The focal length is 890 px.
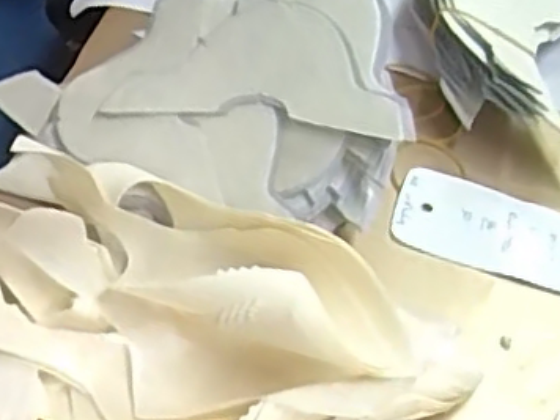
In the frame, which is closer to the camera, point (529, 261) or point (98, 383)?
point (98, 383)

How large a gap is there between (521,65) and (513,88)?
0.045 m

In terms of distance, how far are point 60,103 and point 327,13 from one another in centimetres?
13.7

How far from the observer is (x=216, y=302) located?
0.335 m

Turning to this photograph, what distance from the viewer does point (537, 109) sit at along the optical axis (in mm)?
435

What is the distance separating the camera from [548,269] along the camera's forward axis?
41.3 cm

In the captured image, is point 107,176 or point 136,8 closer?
point 107,176

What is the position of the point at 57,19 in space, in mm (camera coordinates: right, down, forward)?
(-201, -172, 807)

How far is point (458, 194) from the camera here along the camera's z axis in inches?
17.19

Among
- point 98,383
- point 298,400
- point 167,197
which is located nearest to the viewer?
point 298,400

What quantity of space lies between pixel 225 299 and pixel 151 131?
0.118 metres

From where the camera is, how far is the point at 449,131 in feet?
1.529

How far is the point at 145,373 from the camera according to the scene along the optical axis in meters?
0.352

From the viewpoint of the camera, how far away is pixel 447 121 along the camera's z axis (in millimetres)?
467

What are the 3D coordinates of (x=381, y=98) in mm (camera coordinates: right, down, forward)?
(45, -50, 396)

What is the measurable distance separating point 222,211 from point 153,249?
0.135ft

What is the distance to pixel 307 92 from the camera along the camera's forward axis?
1.339ft

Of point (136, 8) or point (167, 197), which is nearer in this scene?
point (167, 197)

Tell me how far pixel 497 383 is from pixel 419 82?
18.3 centimetres

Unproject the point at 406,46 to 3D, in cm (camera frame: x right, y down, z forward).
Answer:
(7.6, -9.8, 53.0)

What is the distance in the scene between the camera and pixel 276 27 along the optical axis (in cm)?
43.4

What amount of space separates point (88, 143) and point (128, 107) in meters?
0.025

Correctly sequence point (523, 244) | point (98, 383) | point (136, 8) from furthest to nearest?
1. point (136, 8)
2. point (523, 244)
3. point (98, 383)
